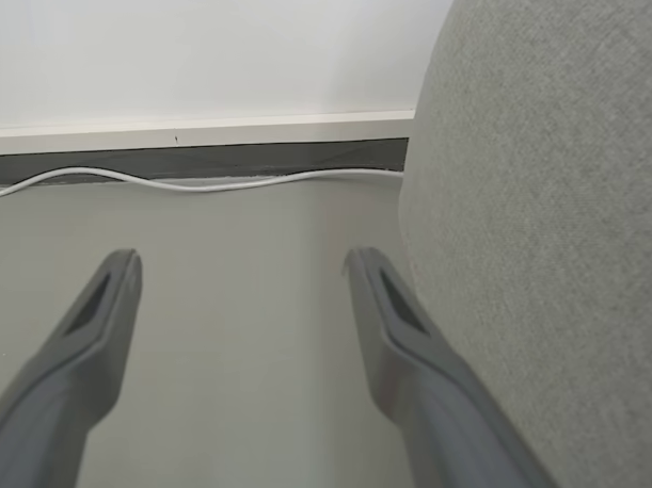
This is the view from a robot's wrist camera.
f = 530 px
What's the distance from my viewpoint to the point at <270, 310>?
About 40.5 cm.
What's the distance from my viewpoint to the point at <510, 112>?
About 19.1 cm.
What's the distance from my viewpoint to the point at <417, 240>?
About 30.4 cm.
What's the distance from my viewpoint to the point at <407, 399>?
About 8.7 cm.
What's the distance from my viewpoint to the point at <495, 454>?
About 7.3 cm.
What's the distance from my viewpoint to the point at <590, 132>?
About 15.5 cm.
